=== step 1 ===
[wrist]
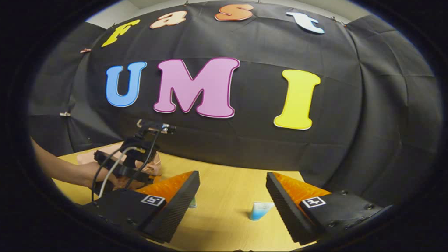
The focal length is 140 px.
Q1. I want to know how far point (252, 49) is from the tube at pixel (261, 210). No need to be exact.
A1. 62 cm

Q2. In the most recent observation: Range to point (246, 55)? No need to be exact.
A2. 48 cm

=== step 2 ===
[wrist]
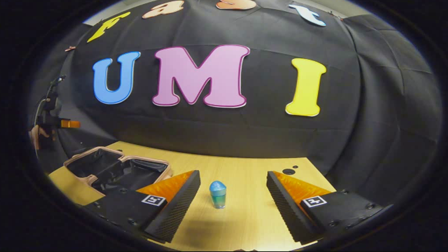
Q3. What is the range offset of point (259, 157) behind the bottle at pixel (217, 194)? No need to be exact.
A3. 35 cm

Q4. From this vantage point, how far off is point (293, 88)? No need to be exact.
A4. 47 cm

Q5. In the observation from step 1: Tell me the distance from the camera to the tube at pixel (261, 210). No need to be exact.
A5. 26 cm

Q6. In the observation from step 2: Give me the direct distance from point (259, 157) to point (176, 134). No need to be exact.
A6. 41 cm

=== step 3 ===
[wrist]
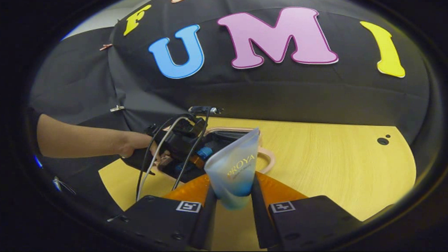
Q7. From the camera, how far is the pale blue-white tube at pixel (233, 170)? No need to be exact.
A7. 10 cm

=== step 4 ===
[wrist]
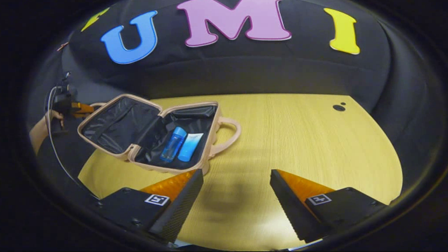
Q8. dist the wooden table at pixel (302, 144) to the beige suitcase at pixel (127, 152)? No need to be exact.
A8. 53 cm

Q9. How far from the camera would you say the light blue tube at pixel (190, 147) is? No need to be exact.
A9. 41 cm

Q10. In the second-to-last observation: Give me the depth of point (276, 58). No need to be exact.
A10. 38 cm

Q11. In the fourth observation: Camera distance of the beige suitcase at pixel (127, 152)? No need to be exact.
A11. 35 cm

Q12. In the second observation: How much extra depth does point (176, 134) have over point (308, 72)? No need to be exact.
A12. 15 cm

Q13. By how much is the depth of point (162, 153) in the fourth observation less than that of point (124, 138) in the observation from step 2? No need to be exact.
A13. 23 cm

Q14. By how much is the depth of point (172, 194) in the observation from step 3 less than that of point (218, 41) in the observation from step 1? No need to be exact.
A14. 39 cm

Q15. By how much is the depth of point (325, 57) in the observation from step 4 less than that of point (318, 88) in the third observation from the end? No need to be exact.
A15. 9 cm

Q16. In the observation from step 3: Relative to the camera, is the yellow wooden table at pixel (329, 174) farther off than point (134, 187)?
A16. Nope

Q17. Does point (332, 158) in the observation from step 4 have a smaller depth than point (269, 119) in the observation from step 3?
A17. Yep

